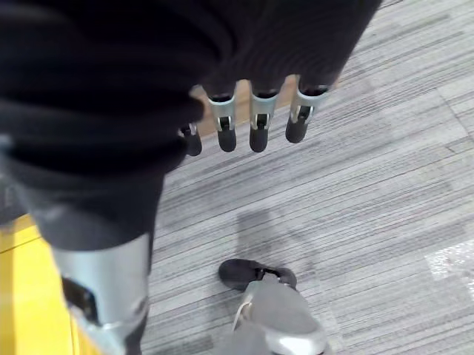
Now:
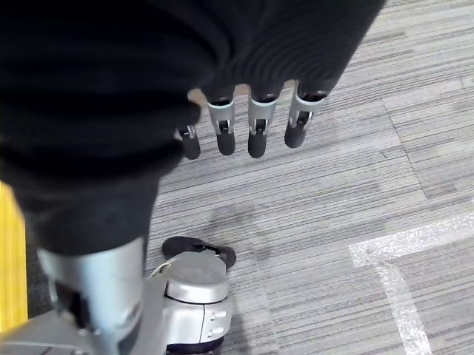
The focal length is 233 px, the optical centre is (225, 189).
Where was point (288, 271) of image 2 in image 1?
[357, 290]
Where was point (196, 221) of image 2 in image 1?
[249, 243]
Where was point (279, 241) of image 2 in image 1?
[342, 257]
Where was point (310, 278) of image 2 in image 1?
[385, 297]
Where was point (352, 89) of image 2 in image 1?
[400, 82]
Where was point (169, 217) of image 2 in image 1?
[221, 241]
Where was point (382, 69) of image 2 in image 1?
[431, 56]
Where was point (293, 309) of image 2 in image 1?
[370, 333]
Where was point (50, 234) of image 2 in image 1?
on the gripper
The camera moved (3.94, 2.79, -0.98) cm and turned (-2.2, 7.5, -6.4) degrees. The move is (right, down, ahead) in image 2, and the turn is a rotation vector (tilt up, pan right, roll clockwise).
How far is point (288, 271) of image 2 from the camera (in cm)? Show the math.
Same point in image 1: (357, 290)
Lens distortion: small
Without the rotation = (357, 290) rotated by (2.2, -7.5, 6.4) degrees = (307, 285)
Parallax in x = 307 - 288 = 19 px
Pixels from centre = 307 - 225 = 82 px
Depth = (focal length * move right - pixels from centre * move ahead) / parallax = (233 * 3.94 - 82 * (-0.98)) / 19 = (918.02 - (-80.36)) / 19 = 998.38 / 19 = 52.5 cm
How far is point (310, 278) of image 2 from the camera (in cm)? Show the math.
Same point in image 1: (385, 297)
Lens distortion: small
Without the rotation = (385, 297) rotated by (2.2, -7.5, 6.4) degrees = (330, 293)
Parallax in x = 330 - 310 = 20 px
Pixels from centre = 330 - 225 = 105 px
Depth = (focal length * move right - pixels from centre * move ahead) / parallax = (233 * 3.94 - 105 * (-0.98)) / 20 = (918.02 - (-102.9)) / 20 = 1020.92 / 20 = 51.0 cm
